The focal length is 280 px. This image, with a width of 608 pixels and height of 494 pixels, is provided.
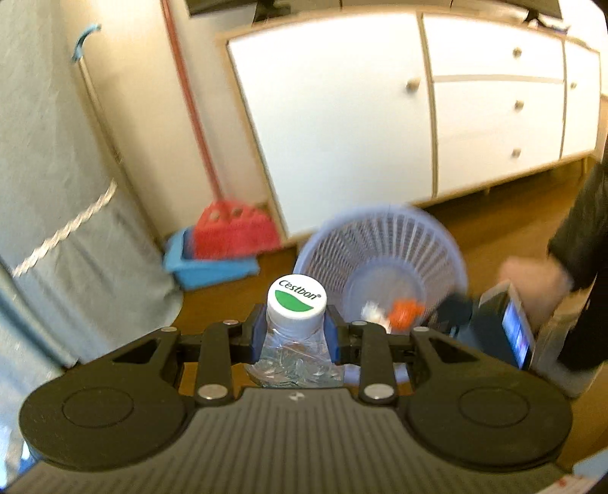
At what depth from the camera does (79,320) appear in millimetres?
462

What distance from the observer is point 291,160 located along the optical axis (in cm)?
55.0

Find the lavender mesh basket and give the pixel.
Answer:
(384, 258)

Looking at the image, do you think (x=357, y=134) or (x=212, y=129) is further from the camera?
(x=212, y=129)

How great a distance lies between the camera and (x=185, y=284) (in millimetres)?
749

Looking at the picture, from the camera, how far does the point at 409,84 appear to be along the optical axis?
1.642ft

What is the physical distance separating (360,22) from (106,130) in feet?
2.233

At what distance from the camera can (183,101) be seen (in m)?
0.709

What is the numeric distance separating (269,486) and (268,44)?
557mm

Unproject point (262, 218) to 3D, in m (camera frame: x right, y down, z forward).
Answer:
(-0.105, -0.070, 0.778)

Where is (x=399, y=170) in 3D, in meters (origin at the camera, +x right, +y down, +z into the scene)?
(0.221, -0.166, 0.597)

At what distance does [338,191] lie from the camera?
0.603 metres

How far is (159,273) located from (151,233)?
5.24 inches

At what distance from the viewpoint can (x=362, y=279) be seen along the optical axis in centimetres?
51.6

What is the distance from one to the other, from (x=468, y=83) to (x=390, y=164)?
0.304 meters

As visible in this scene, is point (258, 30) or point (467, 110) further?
point (467, 110)

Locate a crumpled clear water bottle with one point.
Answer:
[295,355]

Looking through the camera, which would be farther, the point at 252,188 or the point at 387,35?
the point at 252,188

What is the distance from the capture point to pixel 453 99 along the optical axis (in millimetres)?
532
